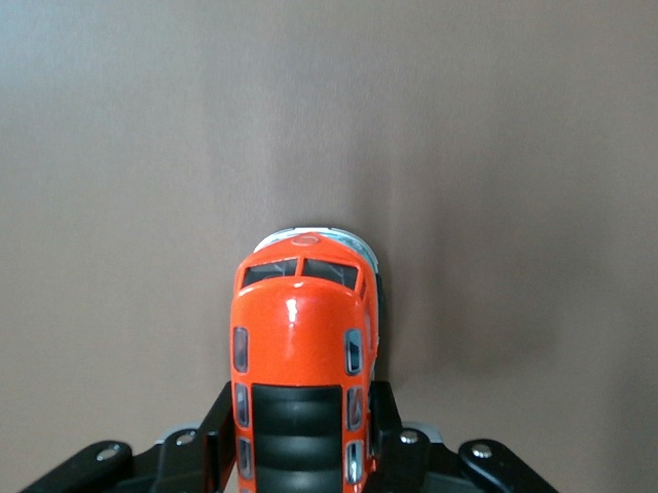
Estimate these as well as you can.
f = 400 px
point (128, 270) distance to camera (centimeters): 17
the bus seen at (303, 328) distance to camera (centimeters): 11
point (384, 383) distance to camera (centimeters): 15
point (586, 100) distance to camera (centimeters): 15
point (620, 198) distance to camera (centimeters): 15
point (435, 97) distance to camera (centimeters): 15
